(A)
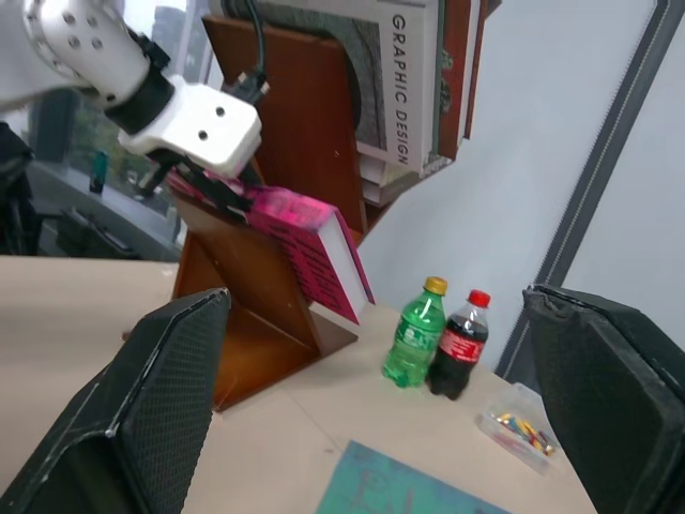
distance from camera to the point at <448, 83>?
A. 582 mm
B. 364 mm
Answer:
B
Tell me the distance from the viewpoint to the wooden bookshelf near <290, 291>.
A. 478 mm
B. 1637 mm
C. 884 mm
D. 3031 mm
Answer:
A
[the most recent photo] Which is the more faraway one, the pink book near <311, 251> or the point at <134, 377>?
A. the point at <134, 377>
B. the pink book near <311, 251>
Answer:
B
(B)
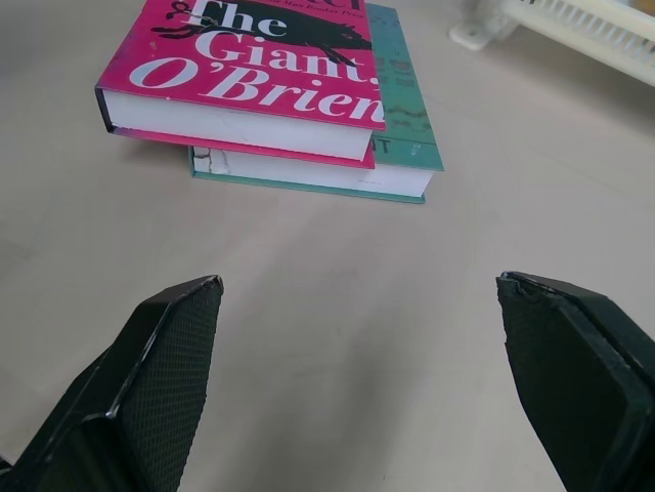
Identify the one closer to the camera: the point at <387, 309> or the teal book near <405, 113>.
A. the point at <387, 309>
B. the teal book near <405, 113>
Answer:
A
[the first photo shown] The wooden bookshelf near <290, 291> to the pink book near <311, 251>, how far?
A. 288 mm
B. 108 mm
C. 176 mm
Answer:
B
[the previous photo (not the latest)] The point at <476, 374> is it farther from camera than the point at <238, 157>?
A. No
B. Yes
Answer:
B
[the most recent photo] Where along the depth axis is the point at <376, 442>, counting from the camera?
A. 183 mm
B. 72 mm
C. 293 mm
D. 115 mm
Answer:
A
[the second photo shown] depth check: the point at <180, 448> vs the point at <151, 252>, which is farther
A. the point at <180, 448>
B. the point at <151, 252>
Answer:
B
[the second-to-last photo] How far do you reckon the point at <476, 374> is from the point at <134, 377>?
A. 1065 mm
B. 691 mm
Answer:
B
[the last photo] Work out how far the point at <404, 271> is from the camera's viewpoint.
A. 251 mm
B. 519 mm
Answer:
A
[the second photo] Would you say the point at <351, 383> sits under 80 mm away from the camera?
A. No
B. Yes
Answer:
A
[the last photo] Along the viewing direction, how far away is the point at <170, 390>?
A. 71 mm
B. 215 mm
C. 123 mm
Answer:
A
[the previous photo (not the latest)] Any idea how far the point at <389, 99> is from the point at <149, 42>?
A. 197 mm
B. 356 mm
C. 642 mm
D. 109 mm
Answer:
A
